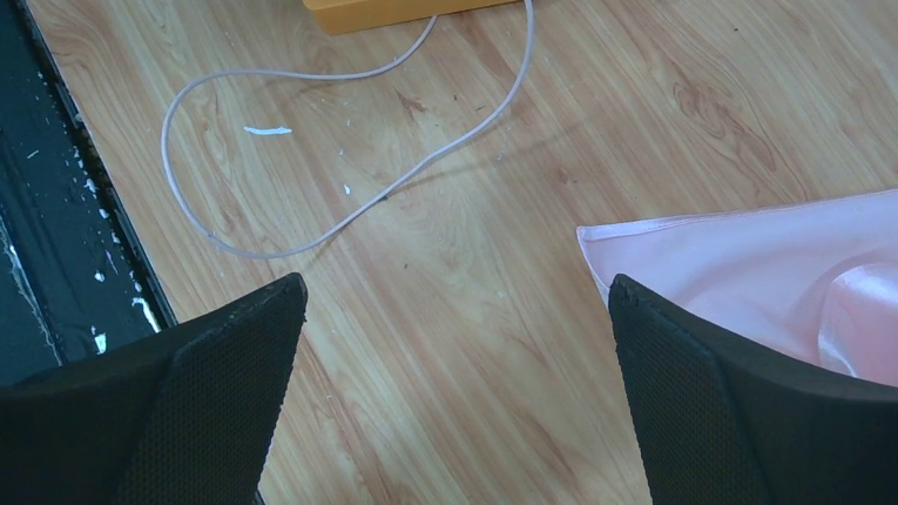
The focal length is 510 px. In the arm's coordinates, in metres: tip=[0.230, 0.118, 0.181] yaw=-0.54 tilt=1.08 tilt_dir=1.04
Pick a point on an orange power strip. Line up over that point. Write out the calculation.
Orange power strip: at (350, 0)
Where the gripper would land: (471, 308)
Offset right in the picture ≈ -0.078 m
Offset up in the picture ≈ 0.192 m
Picture right, in the arm's axes = (cos(yaw), sin(yaw)) = (cos(-0.54), sin(-0.54)) = (0.858, -0.514)
Picture up, in the arm's axes = (-sin(yaw), cos(yaw)) = (0.514, 0.858)
Move = offset right · picture right + offset up · picture up = -0.078 · (0.858, -0.514) + 0.192 · (0.514, 0.858) = (0.032, 0.205) m
New position = tip + move = (0.230, 0.118) + (0.032, 0.205) = (0.262, 0.323) m
Length of the move = √(0.032² + 0.205²) = 0.207 m
Lined up before moving (within 0.02 m)? 0.207 ≥ 0.02, so no
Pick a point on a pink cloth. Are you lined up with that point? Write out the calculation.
Pink cloth: at (837, 278)
Where the gripper would land: (471, 308)
Offset right in the picture ≈ 0.211 m
Offset up in the picture ≈ 0.017 m
Picture right, in the arm's axes = (cos(yaw), sin(yaw)) = (cos(-0.54), sin(-0.54)) = (0.858, -0.514)
Picture up, in the arm's axes = (-sin(yaw), cos(yaw)) = (0.514, 0.858)
Move = offset right · picture right + offset up · picture up = 0.211 · (0.858, -0.514) + 0.017 · (0.514, 0.858) = (0.190, -0.094) m
New position = tip + move = (0.230, 0.118) + (0.190, -0.094) = (0.420, 0.024) m
Length of the move = √(0.190² + (-0.094)²) = 0.212 m
Lined up (within 0.02 m)? 0.212 ≥ 0.02, so no
